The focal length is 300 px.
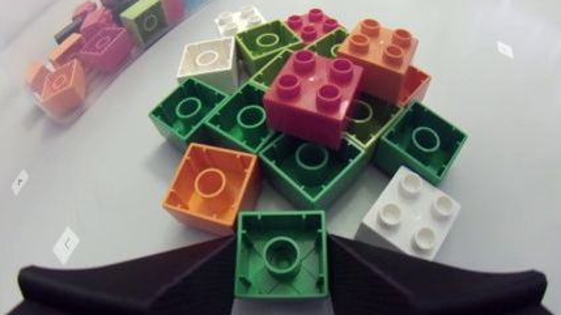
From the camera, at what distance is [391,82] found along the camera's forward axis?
0.386ft

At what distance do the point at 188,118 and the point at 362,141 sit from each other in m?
0.082

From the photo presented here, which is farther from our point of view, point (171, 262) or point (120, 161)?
point (120, 161)

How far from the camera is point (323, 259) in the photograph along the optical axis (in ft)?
0.306

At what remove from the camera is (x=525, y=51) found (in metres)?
0.183

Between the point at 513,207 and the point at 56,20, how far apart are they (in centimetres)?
27.8

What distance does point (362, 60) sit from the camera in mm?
117

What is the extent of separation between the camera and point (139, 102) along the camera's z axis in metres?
0.179

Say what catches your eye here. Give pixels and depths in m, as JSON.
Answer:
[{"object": "orange upturned brick", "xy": [211, 187], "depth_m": 0.121}, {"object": "white stud-up brick", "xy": [411, 211], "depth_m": 0.105}, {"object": "crimson brick", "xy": [314, 86], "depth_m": 0.111}, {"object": "small green plastic duplo brick", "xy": [280, 254], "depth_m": 0.107}]

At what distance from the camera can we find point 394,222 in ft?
0.327

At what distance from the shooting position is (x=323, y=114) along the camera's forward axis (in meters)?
0.103

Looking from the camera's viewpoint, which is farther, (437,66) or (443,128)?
(437,66)

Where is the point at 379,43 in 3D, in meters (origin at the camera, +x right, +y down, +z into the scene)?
(0.045, -0.052, 0.122)

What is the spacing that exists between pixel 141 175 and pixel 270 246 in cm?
8.8

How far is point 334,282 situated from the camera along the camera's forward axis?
90mm

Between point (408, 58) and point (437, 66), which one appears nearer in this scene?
point (408, 58)

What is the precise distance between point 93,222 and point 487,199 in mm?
205

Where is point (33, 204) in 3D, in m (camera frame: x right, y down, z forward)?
(-0.163, 0.030, 0.144)
